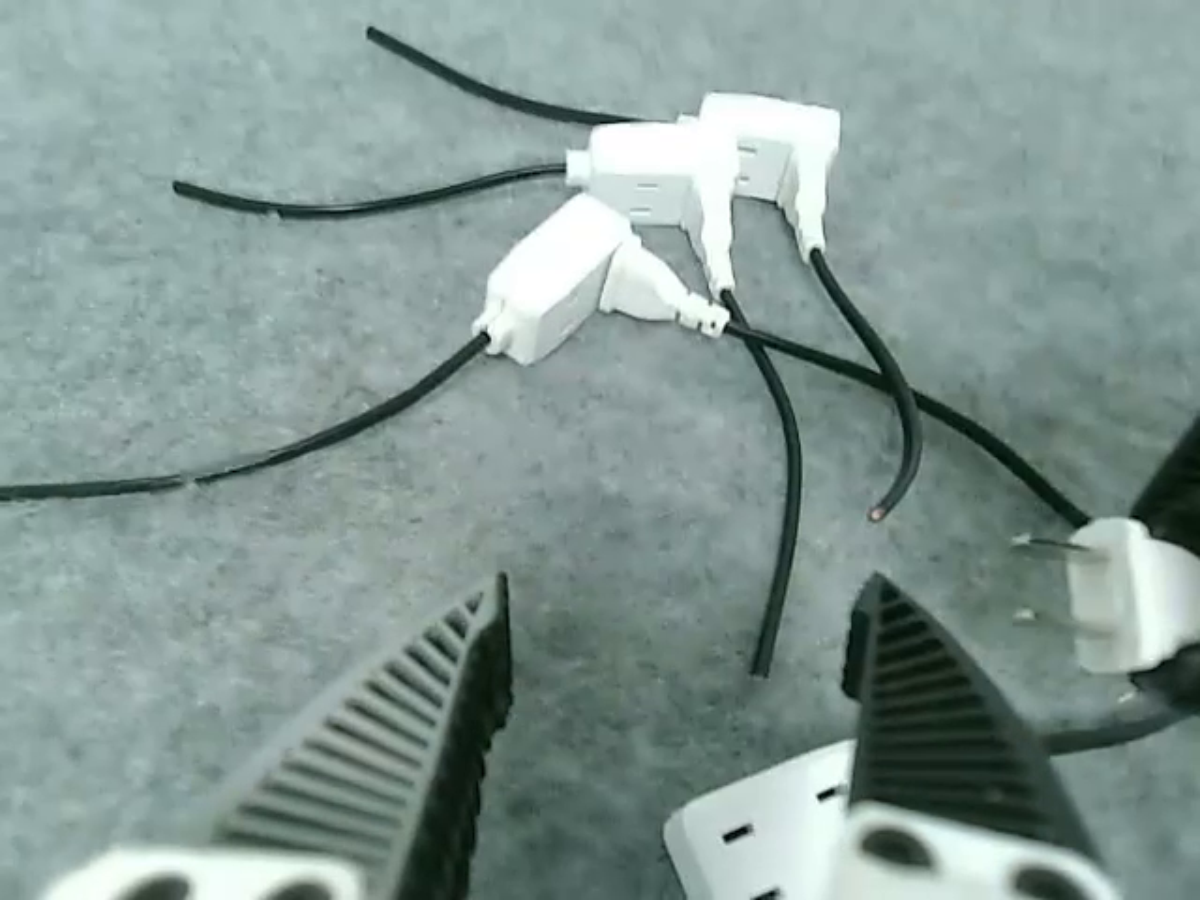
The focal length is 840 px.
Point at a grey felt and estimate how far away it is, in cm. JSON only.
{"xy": [1015, 225], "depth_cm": 32.2}
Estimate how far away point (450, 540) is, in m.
0.214
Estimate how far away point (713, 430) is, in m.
0.245
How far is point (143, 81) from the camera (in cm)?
30.7
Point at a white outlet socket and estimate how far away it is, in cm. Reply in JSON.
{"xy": [756, 839], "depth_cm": 16.5}
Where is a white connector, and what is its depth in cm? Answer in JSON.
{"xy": [664, 173], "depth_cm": 27.4}
